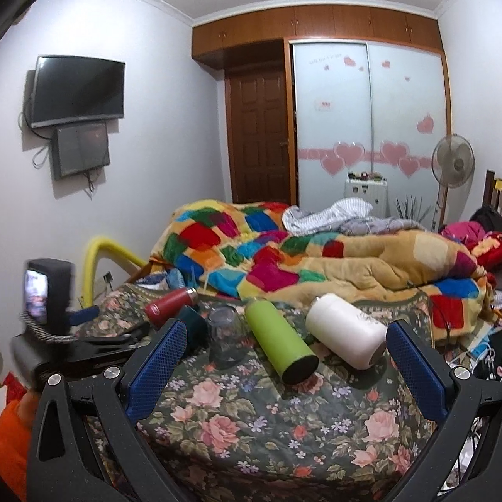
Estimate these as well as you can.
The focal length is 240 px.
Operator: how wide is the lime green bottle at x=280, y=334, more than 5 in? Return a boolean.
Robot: false
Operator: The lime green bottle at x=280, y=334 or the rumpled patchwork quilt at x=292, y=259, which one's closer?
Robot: the lime green bottle
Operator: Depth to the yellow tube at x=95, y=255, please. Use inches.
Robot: 43.8 in
